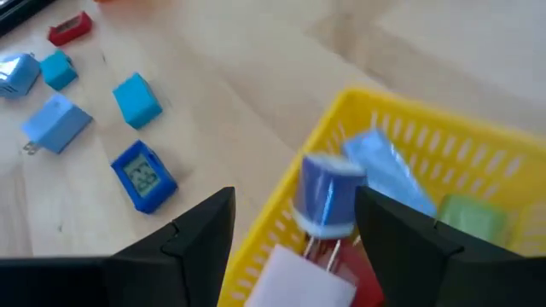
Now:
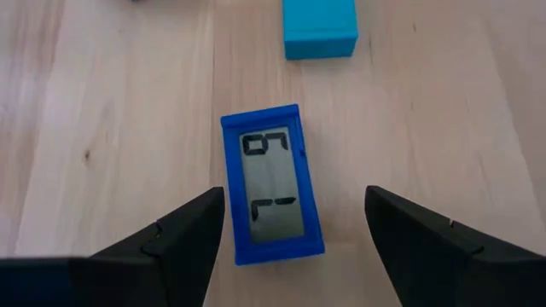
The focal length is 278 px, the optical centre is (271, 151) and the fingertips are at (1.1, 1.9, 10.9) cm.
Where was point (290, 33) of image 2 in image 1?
[128, 118]
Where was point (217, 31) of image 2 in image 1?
[102, 140]
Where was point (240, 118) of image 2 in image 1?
[118, 160]
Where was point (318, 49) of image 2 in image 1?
[145, 117]
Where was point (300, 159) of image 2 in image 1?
[151, 159]
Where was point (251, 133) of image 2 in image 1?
[127, 163]
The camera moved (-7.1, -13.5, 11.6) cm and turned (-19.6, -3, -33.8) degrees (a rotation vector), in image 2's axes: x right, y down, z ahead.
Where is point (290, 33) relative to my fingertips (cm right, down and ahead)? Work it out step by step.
In image 1: (128, 118)
Lens distortion: small
With the camera's turn undone = (128, 118) rotated by (19.6, 3, 33.8) degrees = (202, -64)
Parallax in y = -64 - 33 = -97 px
Pixels from centre = -64 - 151 = -215 px
Depth = (focal length * move down - pixels from centre * move ahead) / parallax = (278 * (-13.5) - (-215) * 11.6) / (-97) = (-3753 - (-2494)) / (-97) = -1259 / (-97) = 13.0 cm
Right of the camera = (x - centre x) * depth / focal length = (290 - 271) * 13.0 / 278 = 0.9 cm
Down from the camera = (y - centre y) * depth / focal length = (33 - 151) * 13.0 / 278 = -5.5 cm
From the fingertips = (right, down, depth) - fingertips = (0.9, -5.5, 13.0) - (1.1, 1.9, 10.9) = (-0.2, -7.4, 2.1) cm
Would closing now pinch that exact spot? no
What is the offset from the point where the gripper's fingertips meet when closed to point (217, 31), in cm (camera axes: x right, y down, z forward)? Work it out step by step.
In image 1: (102, 140)
Lens distortion: small
With the camera's turn undone = (102, 140) rotated by (19.6, 3, 33.8) degrees = (166, -56)
Parallax in y = -56 - 31 = -87 px
Pixels from centre = -56 - 151 = -207 px
Depth = (focal length * move down - pixels from centre * move ahead) / parallax = (278 * (-13.5) - (-207) * 11.6) / (-87) = (-3753 - (-2401.2)) / (-87) = -1351.8 / (-87) = 15.5 cm
Right of the camera = (x - centre x) * depth / focal length = (217 - 271) * 15.5 / 278 = -3.0 cm
Down from the camera = (y - centre y) * depth / focal length = (31 - 151) * 15.5 / 278 = -6.7 cm
From the fingertips = (right, down, depth) - fingertips = (-3.0, -6.7, 15.5) - (1.1, 1.9, 10.9) = (-4.1, -8.6, 4.6) cm
Would closing now pinch that exact spot? no
